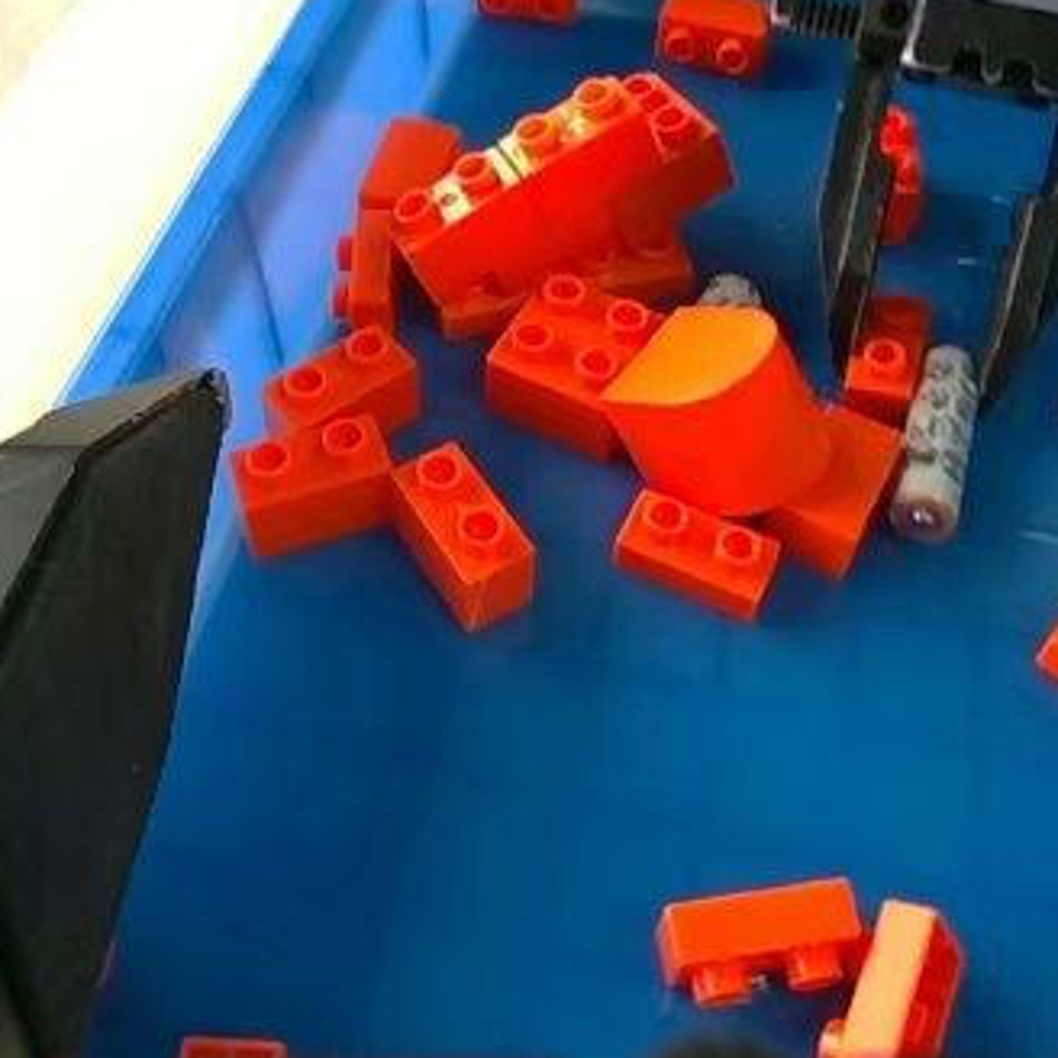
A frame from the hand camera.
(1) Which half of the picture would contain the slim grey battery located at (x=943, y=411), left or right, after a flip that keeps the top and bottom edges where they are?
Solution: left
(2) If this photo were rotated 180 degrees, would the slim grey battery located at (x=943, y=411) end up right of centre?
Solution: no
